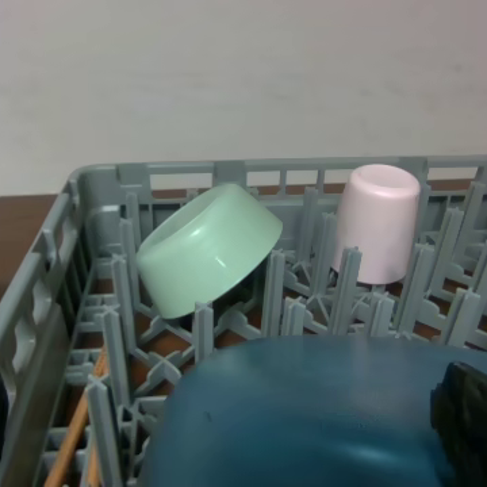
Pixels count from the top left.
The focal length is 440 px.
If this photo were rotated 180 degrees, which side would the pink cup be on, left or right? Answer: left
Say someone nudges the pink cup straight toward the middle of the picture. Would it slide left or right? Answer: left
